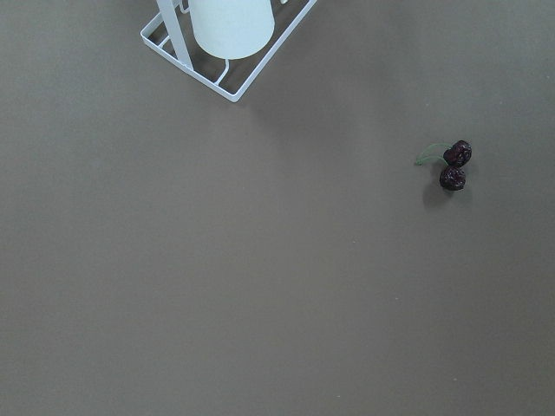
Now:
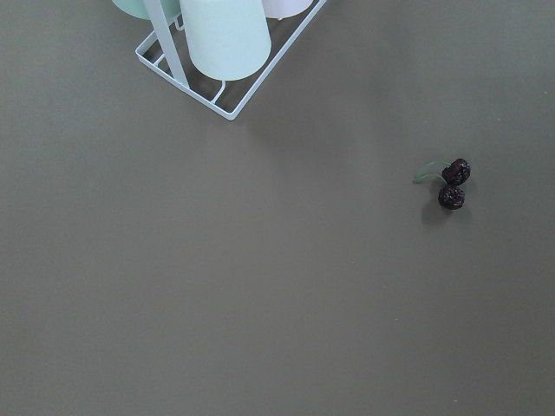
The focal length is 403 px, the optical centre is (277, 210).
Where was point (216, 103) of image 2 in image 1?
[219, 85]
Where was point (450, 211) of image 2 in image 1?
[451, 192]
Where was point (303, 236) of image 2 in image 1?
[305, 215]
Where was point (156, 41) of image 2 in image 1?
[162, 23]
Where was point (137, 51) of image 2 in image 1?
[142, 33]
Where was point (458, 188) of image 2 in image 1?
[459, 169]
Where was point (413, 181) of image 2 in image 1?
[414, 163]
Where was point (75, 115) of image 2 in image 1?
[81, 96]
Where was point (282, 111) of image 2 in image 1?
[285, 93]
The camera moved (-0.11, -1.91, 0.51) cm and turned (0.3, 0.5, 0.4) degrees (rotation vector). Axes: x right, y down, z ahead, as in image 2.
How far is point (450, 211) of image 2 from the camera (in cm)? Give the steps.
In image 1: (451, 192)
Lens distortion: small
With the camera's turn undone = (451, 192) rotated by (-0.3, -0.5, -0.4) degrees = (447, 193)
Disparity in y = 193 - 211 = -18 px
Pixels from centre = 193 - 210 = -17 px
Depth = (focal length · move down - pixels from centre · move ahead) / disparity = (403 · (-1.91) - (-17) · 0.51) / (-18) = (-769.73 - (-8.67)) / (-18) = -761.06 / (-18) = 42.3 cm
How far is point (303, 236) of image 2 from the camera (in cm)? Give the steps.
In image 1: (305, 215)
Lens distortion: small
With the camera's turn undone = (305, 215) rotated by (-0.3, -0.5, -0.4) degrees = (302, 217)
Disparity in y = 217 - 236 = -19 px
Pixels from centre = 217 - 210 = 7 px
Depth = (focal length · move down - pixels from centre · move ahead) / disparity = (403 · (-1.91) - 7 · 0.51) / (-19) = (-769.73 - 3.57) / (-19) = -773.3 / (-19) = 40.7 cm
